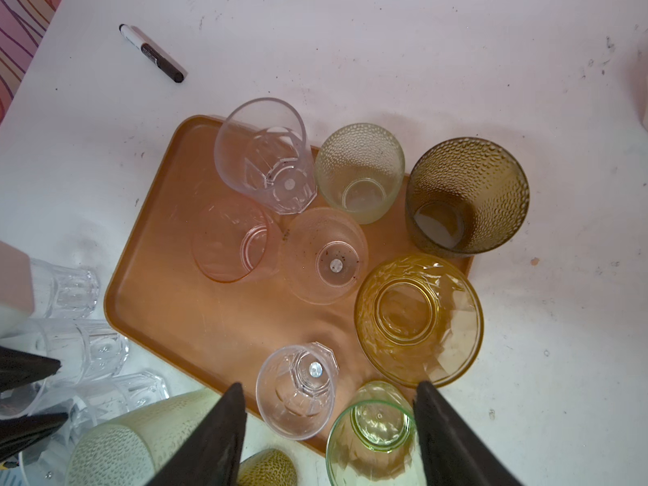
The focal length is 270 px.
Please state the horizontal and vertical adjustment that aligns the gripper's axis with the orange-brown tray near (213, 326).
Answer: 12.3 cm left and 13.1 cm down
